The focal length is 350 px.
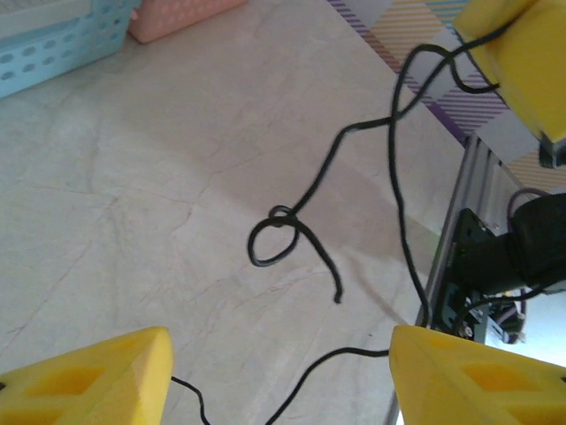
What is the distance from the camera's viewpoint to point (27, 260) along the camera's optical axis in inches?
8.09

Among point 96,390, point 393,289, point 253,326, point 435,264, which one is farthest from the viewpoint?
point 435,264

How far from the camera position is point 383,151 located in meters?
0.45

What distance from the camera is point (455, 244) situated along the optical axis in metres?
0.43

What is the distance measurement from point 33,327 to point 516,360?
22.7 cm

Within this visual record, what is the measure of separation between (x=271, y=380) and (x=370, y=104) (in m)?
0.38

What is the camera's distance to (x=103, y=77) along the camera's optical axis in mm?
282

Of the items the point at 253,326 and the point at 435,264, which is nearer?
the point at 253,326

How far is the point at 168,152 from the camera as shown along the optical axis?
11.22 inches

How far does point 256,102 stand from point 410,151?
24.3 centimetres

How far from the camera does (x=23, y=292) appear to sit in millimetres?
198

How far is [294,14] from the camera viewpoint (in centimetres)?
47.4

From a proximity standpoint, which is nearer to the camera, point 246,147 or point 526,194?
point 246,147

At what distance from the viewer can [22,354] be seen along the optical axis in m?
0.19

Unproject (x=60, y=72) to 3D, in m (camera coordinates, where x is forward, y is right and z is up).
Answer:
(0.257, -0.163, 0.106)

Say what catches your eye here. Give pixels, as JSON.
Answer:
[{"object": "black cable", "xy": [281, 232]}]

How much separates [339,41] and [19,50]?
41.9cm

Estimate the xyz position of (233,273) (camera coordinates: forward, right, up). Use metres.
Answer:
(0.271, -0.034, -0.046)
